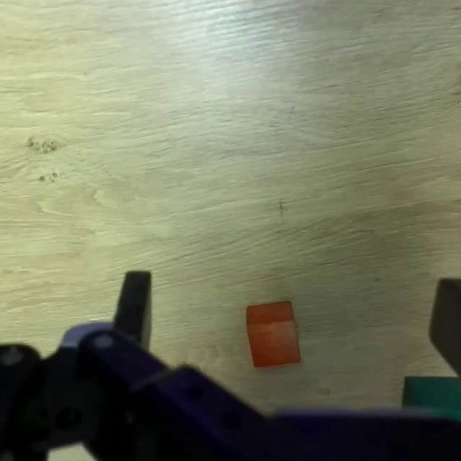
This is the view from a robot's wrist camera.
Width of the orange block please.
=> ~1.5 inches.
Camera distance of the orange block?
=> ~16.9 inches.
